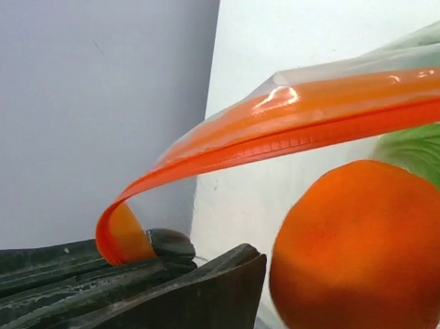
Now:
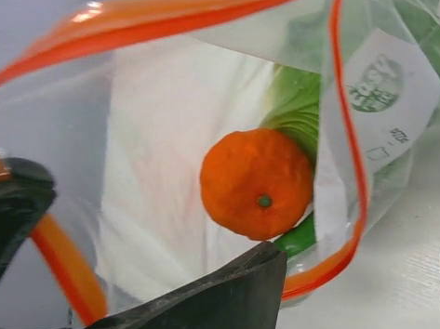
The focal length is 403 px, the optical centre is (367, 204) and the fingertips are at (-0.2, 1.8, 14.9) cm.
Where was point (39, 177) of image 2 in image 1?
[181, 250]
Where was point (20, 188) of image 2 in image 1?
[163, 268]
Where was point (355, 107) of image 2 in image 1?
out of view
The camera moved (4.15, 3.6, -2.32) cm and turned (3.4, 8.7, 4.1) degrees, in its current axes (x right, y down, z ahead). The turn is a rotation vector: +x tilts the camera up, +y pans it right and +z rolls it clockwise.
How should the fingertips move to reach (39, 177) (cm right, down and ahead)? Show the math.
Same point in image 1: (181, 250)
Lens distortion: small
With the camera's turn undone = (181, 250) rotated by (-3.4, -8.7, -4.1) degrees = (103, 297)
Disparity in y = 297 − 177 = 120 px
Pixels from centre = 297 − 204 = 93 px
Depth = (focal length × move down − pixels from centre × move ahead) / disparity = (403 × 3.6 − 93 × (-2.32)) / 120 = (1450.8 − (-215.76)) / 120 = 1666.56 / 120 = 13.9 cm
Right of the camera ≈ -11.5 cm
Down from the camera ≈ -1.0 cm
From the fingertips = (right, down, depth) − fingertips = (-11.5, -1.0, 13.9) − (-0.2, 1.8, 14.9) = (-11.3, -2.8, -1.0) cm
Would the fingertips close on that exact spot? no
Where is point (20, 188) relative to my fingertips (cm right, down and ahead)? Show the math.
Same point in image 1: (163, 268)
Lens distortion: small
With the camera's turn undone = (163, 268) rotated by (-3.4, -8.7, -4.1) degrees = (82, 319)
Disparity in y = 319 − 188 = 131 px
Pixels from centre = 319 − 204 = 115 px
Depth = (focal length × move down − pixels from centre × move ahead) / disparity = (403 × 3.6 − 115 × (-2.32)) / 131 = (1450.8 − (-266.8)) / 131 = 1717.6 / 131 = 13.1 cm
Right of the camera ≈ -11.5 cm
Down from the camera ≈ -0.5 cm
From the fingertips = (right, down, depth) − fingertips = (-11.5, -0.5, 13.1) − (-0.2, 1.8, 14.9) = (-11.3, -2.3, -1.8) cm
Would the fingertips close on that exact spot? no
